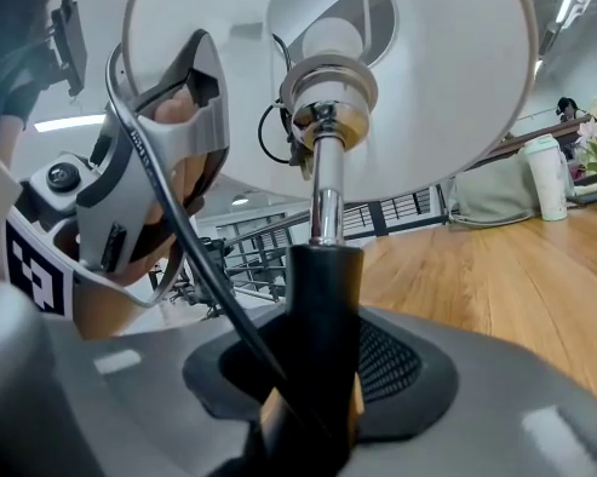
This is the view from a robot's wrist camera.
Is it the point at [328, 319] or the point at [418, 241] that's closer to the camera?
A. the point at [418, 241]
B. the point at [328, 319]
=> B.
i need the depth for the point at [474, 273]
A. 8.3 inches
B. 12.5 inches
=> A.
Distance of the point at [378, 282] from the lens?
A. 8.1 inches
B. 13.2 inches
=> B.
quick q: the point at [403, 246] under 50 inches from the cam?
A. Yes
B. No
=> A.
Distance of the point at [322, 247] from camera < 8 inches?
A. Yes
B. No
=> A.
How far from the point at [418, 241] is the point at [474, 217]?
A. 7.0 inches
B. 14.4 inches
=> A.
